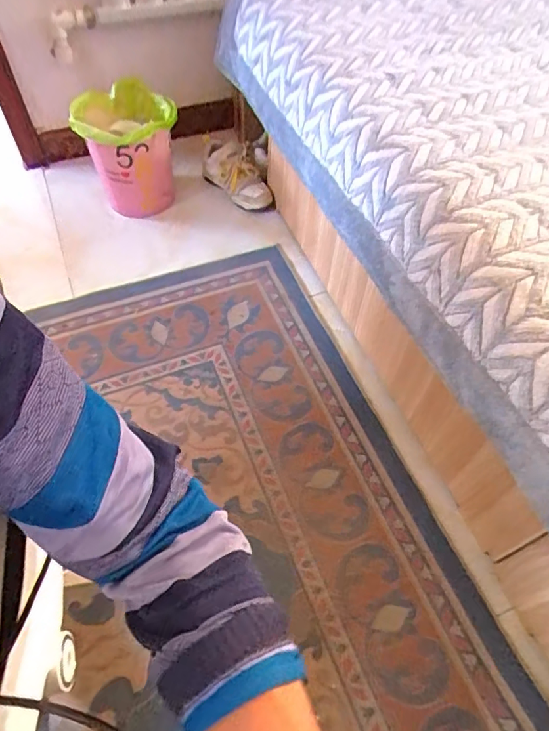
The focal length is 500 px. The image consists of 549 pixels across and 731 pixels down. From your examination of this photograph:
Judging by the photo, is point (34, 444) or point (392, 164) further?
point (392, 164)

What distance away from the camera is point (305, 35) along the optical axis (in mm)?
1041

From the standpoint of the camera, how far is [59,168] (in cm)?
156.4

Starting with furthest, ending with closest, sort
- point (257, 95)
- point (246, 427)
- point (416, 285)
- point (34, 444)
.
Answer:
point (257, 95) > point (246, 427) > point (416, 285) > point (34, 444)

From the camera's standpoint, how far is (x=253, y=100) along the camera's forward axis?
1.241 meters

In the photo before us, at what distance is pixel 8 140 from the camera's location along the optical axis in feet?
5.071

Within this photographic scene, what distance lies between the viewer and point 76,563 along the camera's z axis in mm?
278

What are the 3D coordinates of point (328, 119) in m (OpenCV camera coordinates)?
(0.100, -0.462, 0.936)

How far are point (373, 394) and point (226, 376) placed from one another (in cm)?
33.9

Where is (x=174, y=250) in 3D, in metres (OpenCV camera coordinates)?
(-0.301, -0.346, 1.499)

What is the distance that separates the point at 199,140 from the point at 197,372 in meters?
0.780

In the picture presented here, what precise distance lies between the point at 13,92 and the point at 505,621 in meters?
1.820

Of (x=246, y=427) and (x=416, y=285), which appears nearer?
(x=416, y=285)

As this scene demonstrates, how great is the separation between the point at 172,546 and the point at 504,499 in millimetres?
765

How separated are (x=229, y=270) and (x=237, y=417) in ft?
1.604

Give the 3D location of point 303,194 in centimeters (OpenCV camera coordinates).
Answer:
(7.9, -47.0, 137.1)

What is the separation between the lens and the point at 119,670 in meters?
0.824

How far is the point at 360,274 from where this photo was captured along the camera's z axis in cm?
138.9

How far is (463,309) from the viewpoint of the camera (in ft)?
2.303

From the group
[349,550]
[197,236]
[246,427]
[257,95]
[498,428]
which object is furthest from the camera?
[197,236]

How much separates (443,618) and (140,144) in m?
1.268

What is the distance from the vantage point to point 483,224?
0.725m

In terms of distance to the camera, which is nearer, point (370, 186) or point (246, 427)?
point (370, 186)
